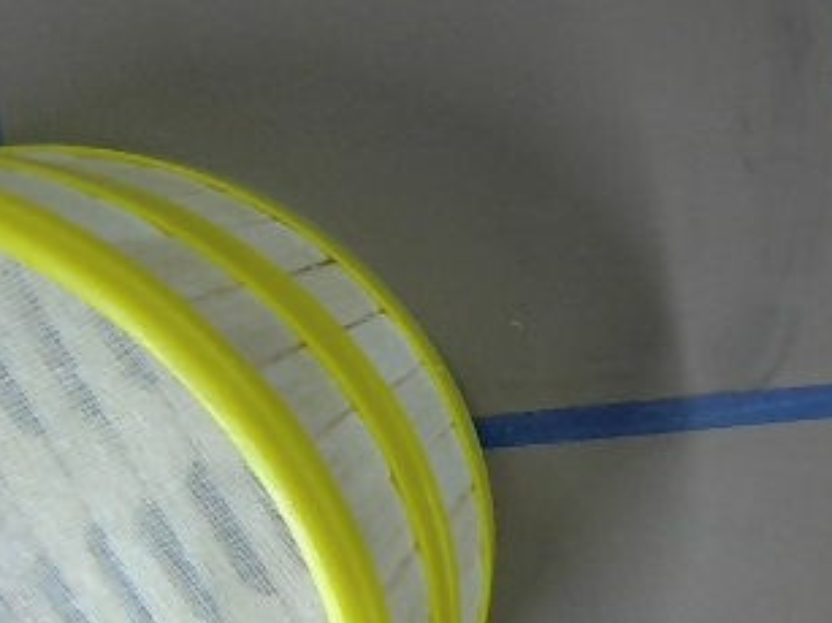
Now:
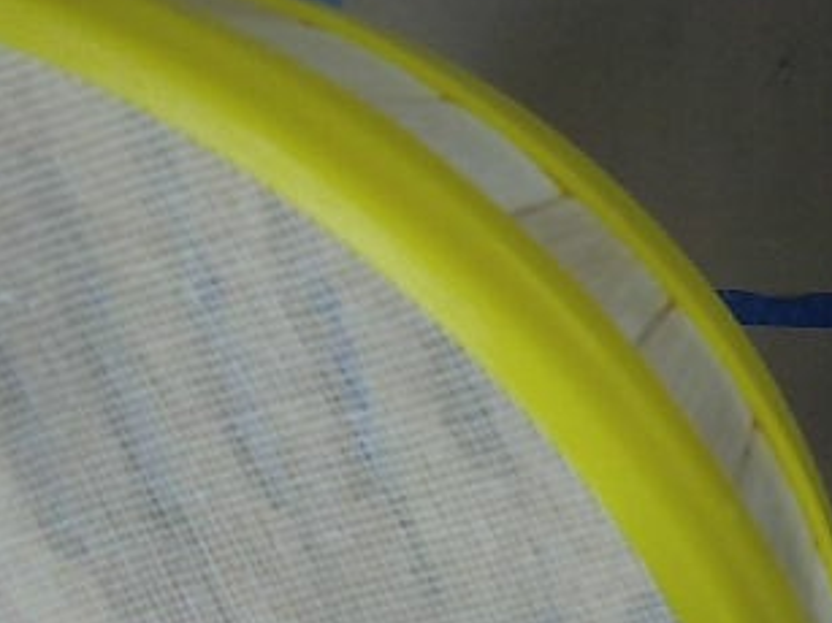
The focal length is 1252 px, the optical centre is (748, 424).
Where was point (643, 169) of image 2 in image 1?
out of view
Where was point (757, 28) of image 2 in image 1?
out of view
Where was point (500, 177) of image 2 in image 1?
moved
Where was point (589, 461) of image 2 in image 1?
moved
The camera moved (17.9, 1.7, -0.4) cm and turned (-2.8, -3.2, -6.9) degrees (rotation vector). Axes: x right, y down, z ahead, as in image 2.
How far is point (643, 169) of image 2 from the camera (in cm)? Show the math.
Same point in image 1: out of view, so can't triangulate
Estimated depth ≈ 34.1 cm
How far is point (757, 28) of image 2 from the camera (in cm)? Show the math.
Same point in image 1: out of view, so can't triangulate
Estimated depth ≈ 33.0 cm
